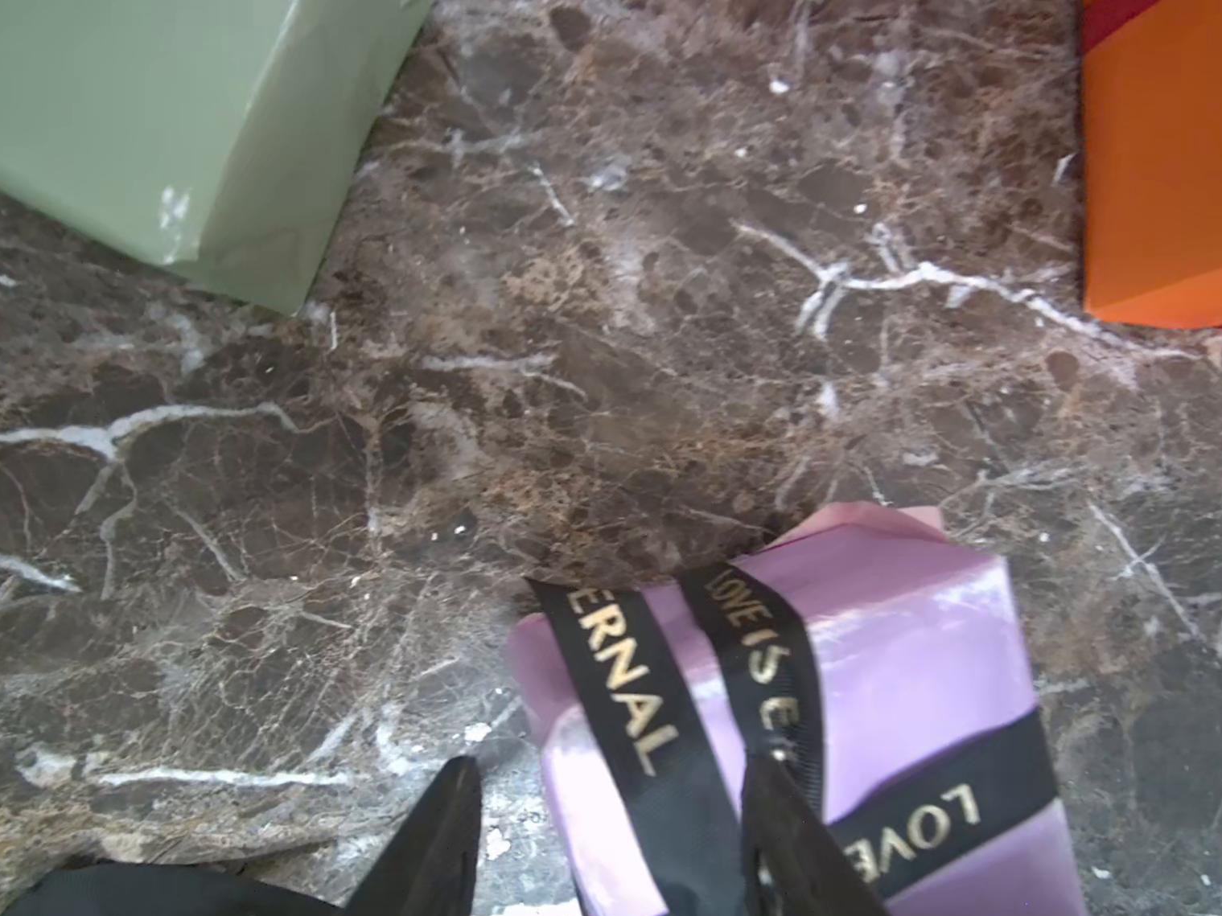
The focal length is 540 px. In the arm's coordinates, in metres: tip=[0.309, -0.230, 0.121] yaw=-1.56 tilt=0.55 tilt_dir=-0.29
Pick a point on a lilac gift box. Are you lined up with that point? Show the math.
Lilac gift box: pixel (901, 601)
Going straight down, the gripper lands at: (585, 721)
Gap right in the picture ~ 0.082 m
Gap up in the picture ~ 0.023 m
Picture right, in the arm's axes = (cos(yaw), sin(yaw)) = (cos(-1.56), sin(-1.56)) = (0.011, -1.000)
Picture up, in the arm's axes = (-sin(yaw), cos(yaw)) = (1.000, 0.011)
Move = gap right * picture right + gap up * picture up = 0.082 * (0.011, -1.000) + 0.023 * (1.000, 0.011) = (0.024, -0.082) m
New position = tip + move = (0.309, -0.230) + (0.024, -0.082) = (0.333, -0.312) m
Length of the move = sqrt(0.024**2 + (-0.082)**2) = 0.085 m
Lined up (within 0.02 m)? 0.085 >= 0.02, so no
